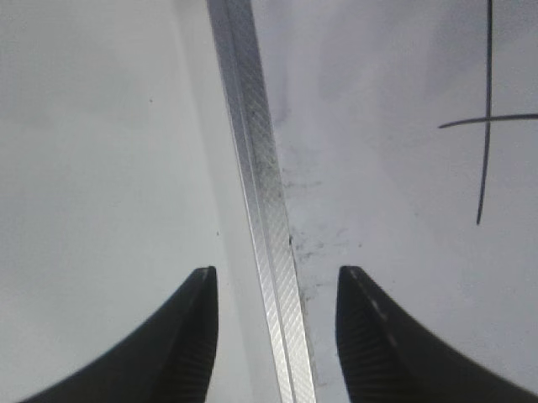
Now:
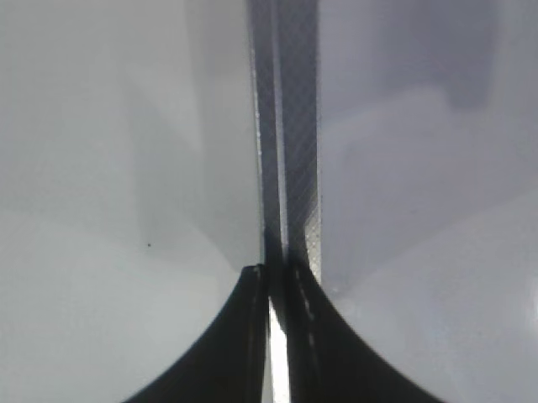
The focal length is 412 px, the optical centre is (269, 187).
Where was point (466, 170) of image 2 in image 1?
[369, 27]
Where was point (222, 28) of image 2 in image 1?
out of view
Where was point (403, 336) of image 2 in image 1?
[344, 165]
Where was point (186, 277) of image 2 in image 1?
[181, 127]
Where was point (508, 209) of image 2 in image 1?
[406, 55]
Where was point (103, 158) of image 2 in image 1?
[119, 40]
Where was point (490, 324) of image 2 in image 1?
[409, 151]
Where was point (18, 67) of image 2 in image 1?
out of view
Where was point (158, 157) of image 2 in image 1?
[154, 36]
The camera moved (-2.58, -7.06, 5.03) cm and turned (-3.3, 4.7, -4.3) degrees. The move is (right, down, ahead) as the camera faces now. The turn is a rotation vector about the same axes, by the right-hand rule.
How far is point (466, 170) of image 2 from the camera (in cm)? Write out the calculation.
Same point in image 1: (369, 27)
Lens distortion: small
With the camera's turn undone = (369, 27) rotated by (3.3, -4.7, 4.3) degrees = (348, 9)
Shift in y = 9 − 170 = -161 px
Pixels from centre = 9 − 187 = -178 px
Depth = (focal length × move down − pixels from centre × move ahead) ÷ shift = (412 × (-7.06) − (-178) × 5.03) ÷ (-161) = (-2908.72 − (-895.34)) ÷ (-161) = -2013.38 ÷ (-161) = 12.5 cm
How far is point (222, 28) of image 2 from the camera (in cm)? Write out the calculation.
Same point in image 1: out of view, so can't triangulate
Depth ≈ 11.1 cm
